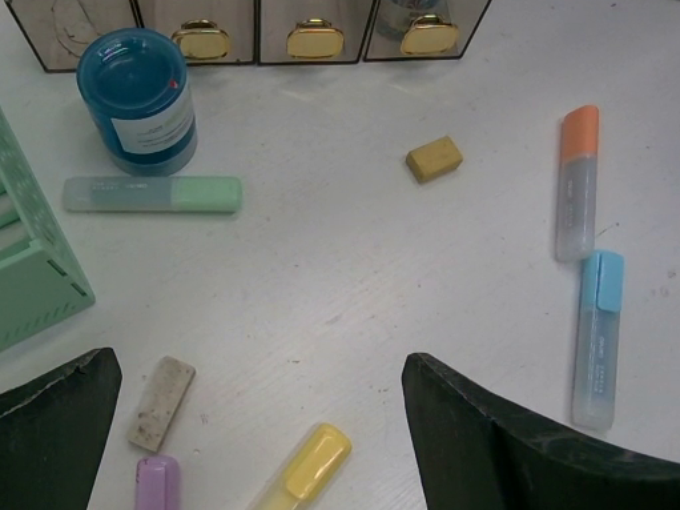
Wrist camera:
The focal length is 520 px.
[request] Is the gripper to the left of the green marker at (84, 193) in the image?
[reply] no
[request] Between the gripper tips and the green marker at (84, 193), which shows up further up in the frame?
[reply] the green marker at (84, 193)
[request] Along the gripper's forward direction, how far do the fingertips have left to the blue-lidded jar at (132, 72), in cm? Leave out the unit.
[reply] 21.2
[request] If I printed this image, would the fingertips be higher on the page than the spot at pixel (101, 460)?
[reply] yes
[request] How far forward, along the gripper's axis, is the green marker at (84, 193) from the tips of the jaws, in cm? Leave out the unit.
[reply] 19.4
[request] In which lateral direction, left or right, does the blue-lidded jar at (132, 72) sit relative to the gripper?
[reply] left
